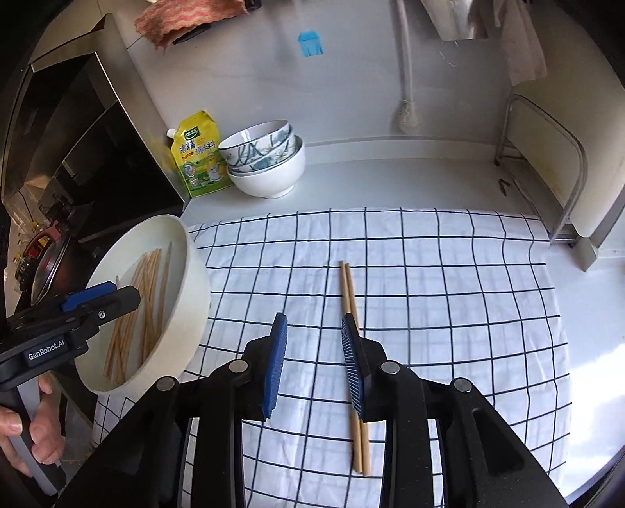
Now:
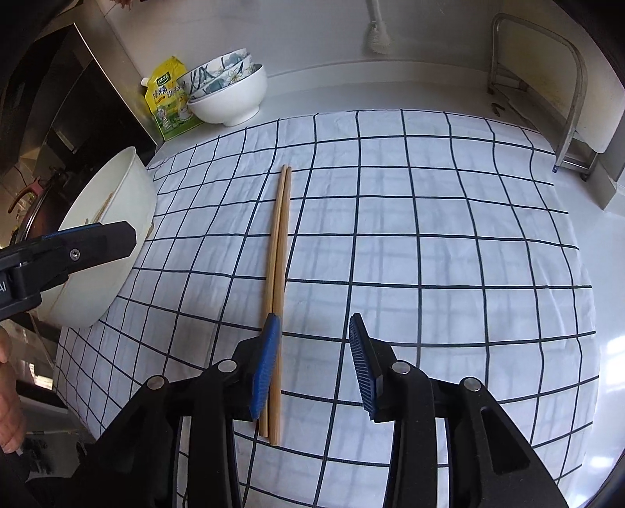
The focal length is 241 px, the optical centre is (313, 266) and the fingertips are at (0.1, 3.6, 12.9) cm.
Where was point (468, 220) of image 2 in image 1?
[483, 311]
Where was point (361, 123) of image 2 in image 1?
[405, 224]
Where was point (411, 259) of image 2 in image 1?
[447, 345]
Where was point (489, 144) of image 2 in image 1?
[500, 240]
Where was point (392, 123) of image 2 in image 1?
[430, 225]
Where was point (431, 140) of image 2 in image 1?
[458, 240]
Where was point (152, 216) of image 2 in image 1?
[209, 291]
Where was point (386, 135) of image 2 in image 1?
[424, 235]
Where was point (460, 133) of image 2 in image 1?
[480, 233]
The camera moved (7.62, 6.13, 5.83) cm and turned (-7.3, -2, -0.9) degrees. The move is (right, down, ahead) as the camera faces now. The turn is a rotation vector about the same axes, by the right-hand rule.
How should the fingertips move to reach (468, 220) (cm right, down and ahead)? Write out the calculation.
Same point in image 1: (483, 311)
Lens distortion: too large to triangulate
Estimated depth ≈ 15.8 cm
Right of the camera ≈ 12.1 cm
Down from the camera ≈ -3.6 cm
From the fingertips = (right, down, depth) − fingertips = (12.1, -3.6, 15.8) − (0.1, 3.6, 12.9) = (12.0, -7.2, 2.9) cm
Is that point where the fingertips would close? no
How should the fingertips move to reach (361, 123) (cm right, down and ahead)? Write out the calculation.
Same point in image 1: (405, 224)
Lens distortion: too large to triangulate
Estimated depth ≈ 21.2 cm
Right of the camera ≈ 4.9 cm
Down from the camera ≈ -14.7 cm
From the fingertips = (right, down, depth) − fingertips = (4.9, -14.7, 21.2) − (0.1, 3.6, 12.9) = (4.8, -18.3, 8.3) cm
Is that point where the fingertips would close? no
